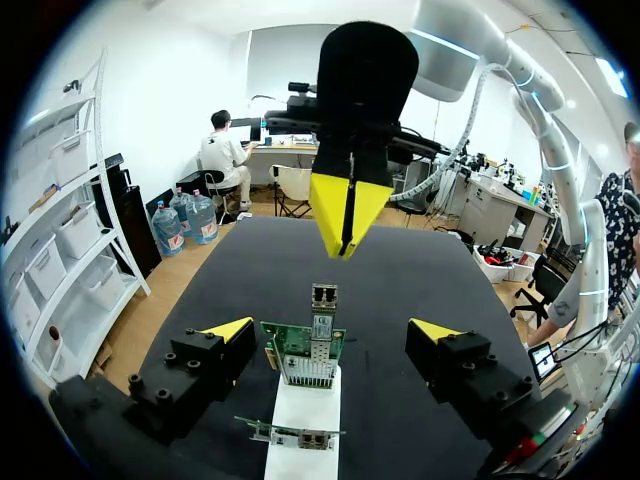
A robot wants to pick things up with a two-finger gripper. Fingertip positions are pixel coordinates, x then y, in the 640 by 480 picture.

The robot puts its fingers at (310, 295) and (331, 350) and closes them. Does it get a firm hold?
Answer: Yes

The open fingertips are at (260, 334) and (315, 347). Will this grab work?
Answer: No

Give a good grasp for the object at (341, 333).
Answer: [[295, 321], [349, 328]]

